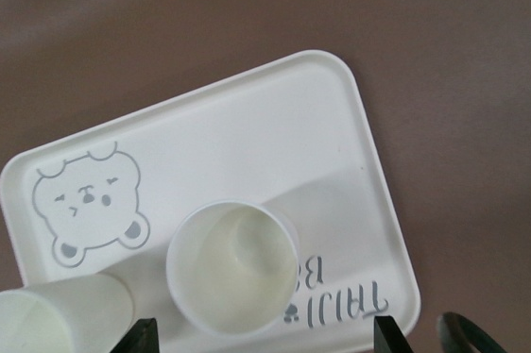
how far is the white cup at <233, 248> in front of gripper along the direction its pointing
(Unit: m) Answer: 0.124 m more.
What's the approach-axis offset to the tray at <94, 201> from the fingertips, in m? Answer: The tray at <94, 201>: 0.147 m.
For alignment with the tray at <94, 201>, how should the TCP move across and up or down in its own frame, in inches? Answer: The alignment correction needed for the tray at <94, 201> in the gripper frame is 5.9 in to the left and 1.3 in up.
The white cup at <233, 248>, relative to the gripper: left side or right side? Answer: Left.
